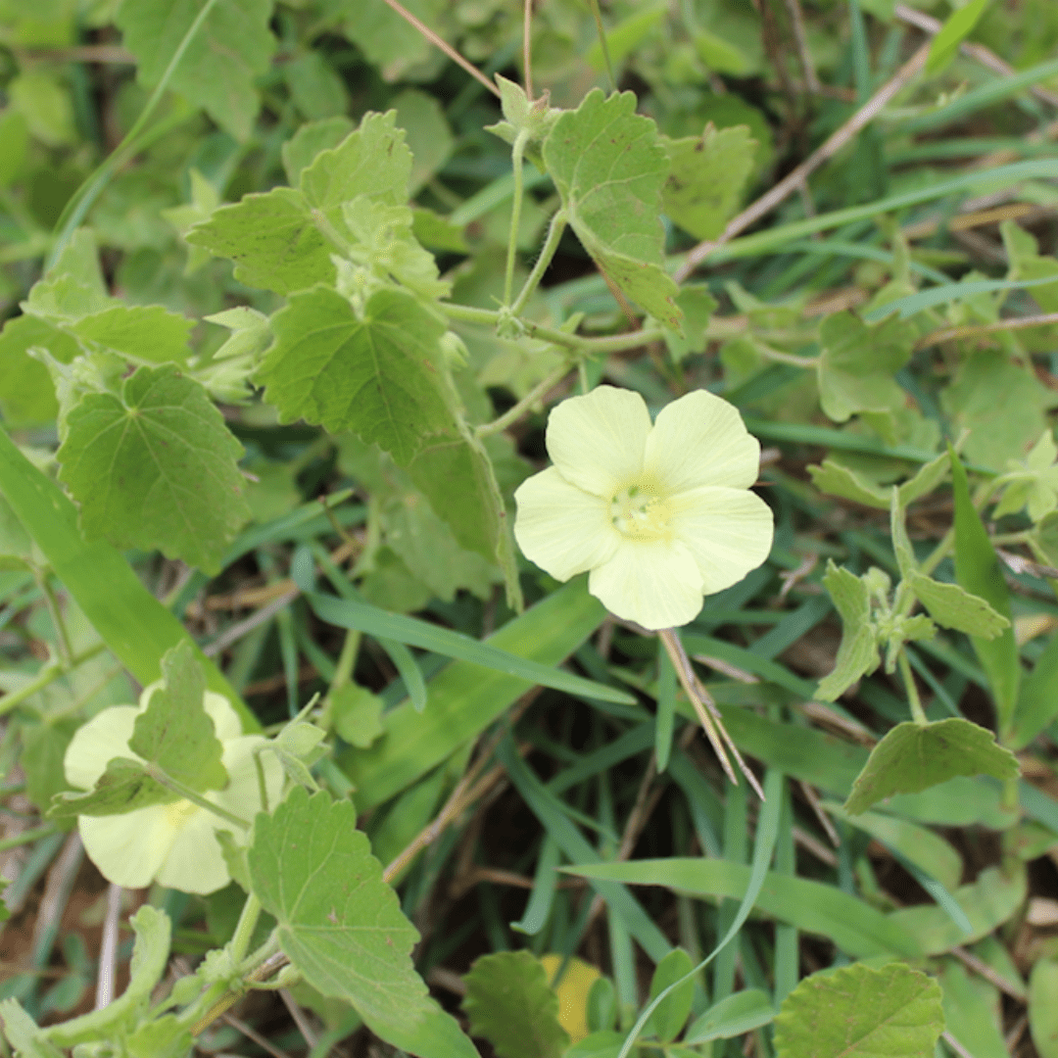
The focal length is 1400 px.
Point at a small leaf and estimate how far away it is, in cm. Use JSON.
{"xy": [992, 593], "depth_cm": 30.3}
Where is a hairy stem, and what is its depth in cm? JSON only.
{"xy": [514, 212], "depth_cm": 25.3}
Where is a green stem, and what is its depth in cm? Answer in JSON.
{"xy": [554, 333], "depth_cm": 27.3}
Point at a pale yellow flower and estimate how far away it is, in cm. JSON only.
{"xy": [646, 503], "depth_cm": 27.4}
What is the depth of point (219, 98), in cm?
34.6
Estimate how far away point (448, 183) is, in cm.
39.7
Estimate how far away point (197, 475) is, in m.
0.285
